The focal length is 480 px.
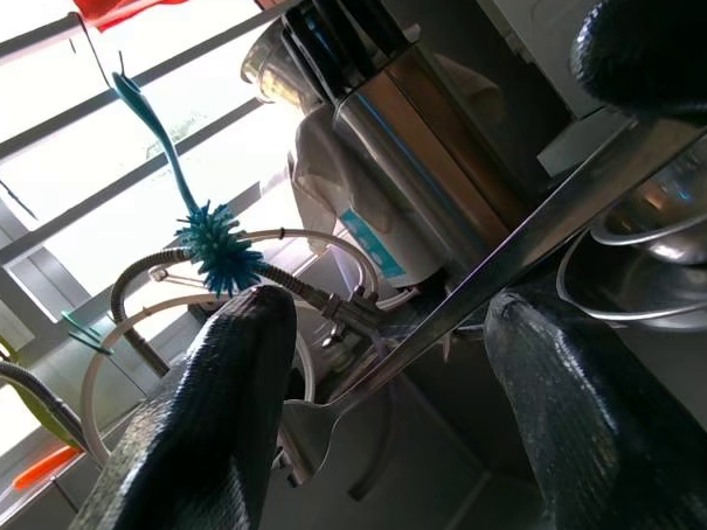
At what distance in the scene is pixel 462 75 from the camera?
0.592 meters

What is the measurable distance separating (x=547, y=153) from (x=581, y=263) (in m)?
0.477

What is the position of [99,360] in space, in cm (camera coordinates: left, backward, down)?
(26.1, -48.3, 9.8)

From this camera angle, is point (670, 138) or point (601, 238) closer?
point (670, 138)

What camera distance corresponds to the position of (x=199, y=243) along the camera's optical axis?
0.412 metres

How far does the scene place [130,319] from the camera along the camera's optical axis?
19.52 inches

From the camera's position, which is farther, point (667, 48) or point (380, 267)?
point (380, 267)

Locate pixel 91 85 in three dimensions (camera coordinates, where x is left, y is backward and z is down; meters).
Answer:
(0.340, -0.610, -0.233)

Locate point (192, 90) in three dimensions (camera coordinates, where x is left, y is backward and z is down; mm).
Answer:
(228, -663, -247)

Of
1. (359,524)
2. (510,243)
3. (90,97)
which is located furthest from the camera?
(90,97)

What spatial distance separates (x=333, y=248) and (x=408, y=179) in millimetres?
147

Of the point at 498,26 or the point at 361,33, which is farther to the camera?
the point at 498,26

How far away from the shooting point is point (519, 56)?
698 millimetres

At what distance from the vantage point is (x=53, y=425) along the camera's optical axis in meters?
0.473

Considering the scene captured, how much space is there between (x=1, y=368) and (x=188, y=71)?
44.4cm

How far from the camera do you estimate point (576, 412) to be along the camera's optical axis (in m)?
0.066

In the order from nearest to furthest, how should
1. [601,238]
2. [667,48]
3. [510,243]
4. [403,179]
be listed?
[667,48], [510,243], [601,238], [403,179]

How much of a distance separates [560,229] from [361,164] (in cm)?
43.3

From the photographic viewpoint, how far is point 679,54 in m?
0.065

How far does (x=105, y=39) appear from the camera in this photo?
0.630 meters

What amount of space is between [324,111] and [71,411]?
0.402 metres

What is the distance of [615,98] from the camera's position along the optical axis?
0.072m

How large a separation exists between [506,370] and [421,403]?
1.675ft
